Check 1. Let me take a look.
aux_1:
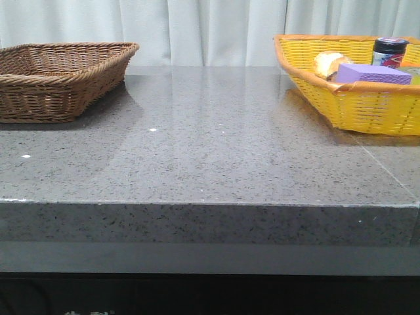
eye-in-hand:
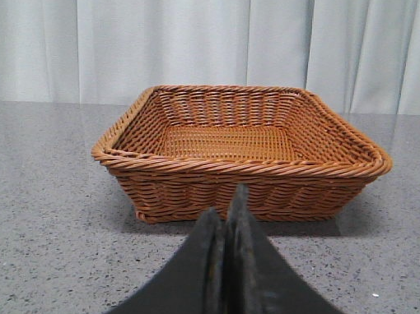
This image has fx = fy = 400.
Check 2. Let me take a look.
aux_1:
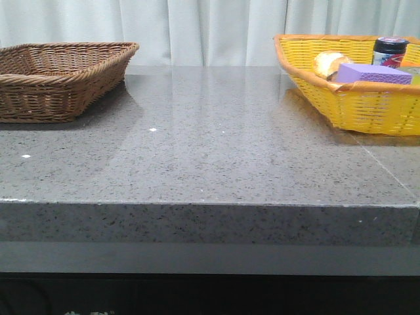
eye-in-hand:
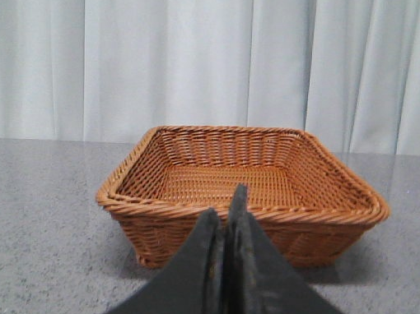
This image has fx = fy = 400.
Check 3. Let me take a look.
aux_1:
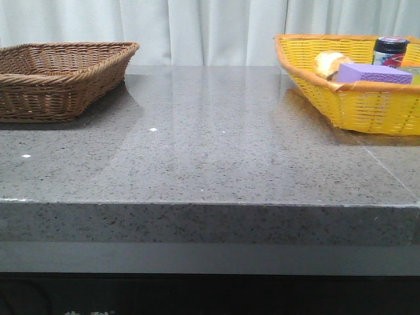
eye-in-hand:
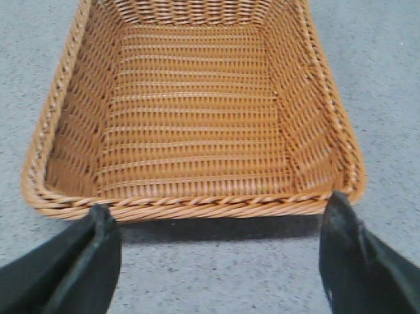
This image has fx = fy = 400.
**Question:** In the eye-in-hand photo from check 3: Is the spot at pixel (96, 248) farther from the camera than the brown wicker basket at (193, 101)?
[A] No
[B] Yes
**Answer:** A

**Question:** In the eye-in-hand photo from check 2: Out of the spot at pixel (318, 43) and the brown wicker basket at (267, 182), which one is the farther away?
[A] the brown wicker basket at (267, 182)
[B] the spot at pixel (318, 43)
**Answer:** B

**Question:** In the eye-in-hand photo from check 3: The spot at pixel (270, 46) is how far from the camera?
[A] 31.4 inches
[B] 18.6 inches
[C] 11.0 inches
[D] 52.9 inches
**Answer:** B

